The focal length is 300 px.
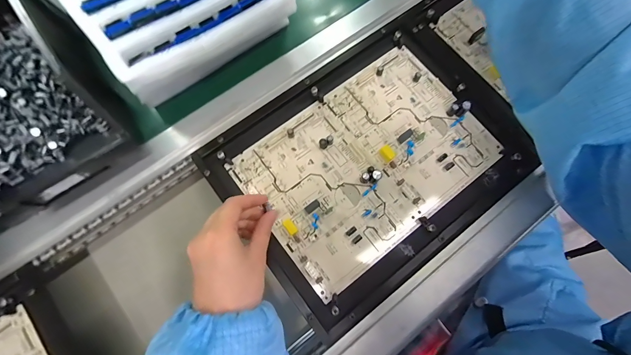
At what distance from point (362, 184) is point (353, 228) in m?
0.055

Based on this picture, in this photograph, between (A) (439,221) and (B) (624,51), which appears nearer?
(B) (624,51)

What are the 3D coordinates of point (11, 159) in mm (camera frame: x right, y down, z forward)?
(-316, -18, 328)

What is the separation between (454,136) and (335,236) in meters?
0.197

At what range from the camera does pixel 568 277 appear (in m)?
0.505

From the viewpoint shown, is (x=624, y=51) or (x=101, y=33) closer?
(x=624, y=51)

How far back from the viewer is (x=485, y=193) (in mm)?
355

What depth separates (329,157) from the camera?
14.73 inches

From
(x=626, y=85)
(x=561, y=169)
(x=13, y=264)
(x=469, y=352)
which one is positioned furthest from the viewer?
(x=469, y=352)

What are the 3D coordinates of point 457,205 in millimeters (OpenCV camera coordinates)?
(169, 34, 351)

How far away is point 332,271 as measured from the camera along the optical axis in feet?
1.105

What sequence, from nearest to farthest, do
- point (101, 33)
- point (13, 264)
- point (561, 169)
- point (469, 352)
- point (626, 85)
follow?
point (626, 85), point (561, 169), point (101, 33), point (13, 264), point (469, 352)

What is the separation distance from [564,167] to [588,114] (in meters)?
0.053

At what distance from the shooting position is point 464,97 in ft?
1.255

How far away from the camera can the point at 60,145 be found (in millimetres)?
328

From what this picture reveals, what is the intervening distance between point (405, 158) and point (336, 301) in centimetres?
18.8

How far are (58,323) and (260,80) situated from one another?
1.164 ft

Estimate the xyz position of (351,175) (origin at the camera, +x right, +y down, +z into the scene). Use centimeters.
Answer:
(4.5, -0.2, 36.7)

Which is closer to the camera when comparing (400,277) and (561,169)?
(561,169)

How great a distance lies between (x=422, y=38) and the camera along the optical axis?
1.359 feet

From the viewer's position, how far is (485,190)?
14.06 inches

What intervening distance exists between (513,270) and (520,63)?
0.357 m

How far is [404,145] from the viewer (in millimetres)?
375
